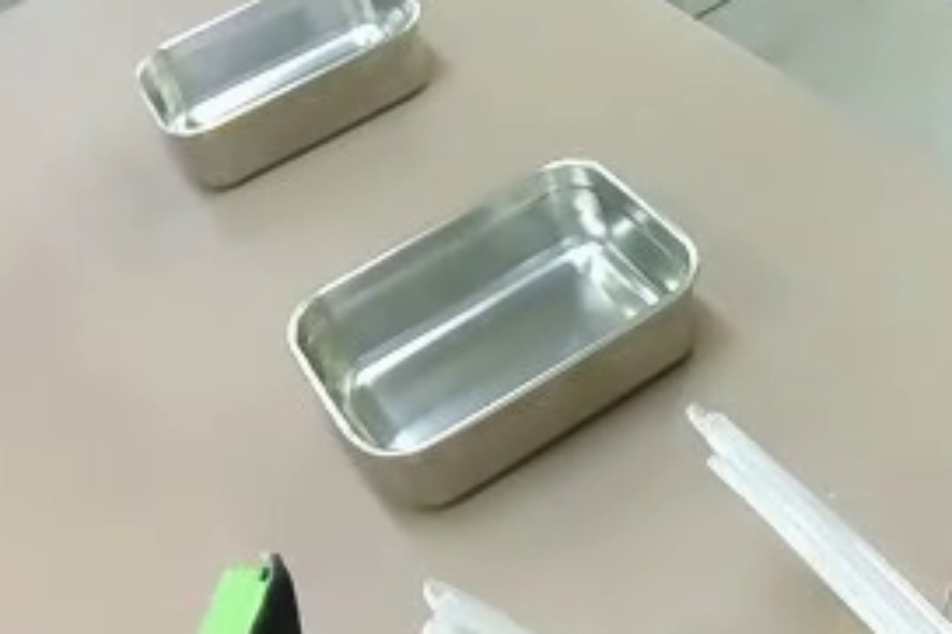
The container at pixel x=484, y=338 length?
Measured along its longest side, the container at pixel x=484, y=338 is about 191 millimeters.
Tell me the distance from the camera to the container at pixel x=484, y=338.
The distance from the camera to the container at pixel x=484, y=338 is 658 millimeters.
